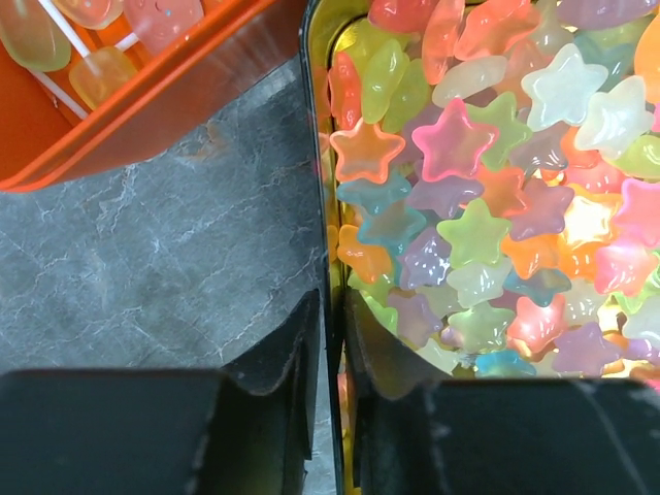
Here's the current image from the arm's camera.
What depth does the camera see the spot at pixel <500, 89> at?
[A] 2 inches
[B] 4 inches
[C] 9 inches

B

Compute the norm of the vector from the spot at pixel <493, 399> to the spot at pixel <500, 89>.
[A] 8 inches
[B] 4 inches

B

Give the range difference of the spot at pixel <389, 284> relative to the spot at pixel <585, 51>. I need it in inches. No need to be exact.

1 inch

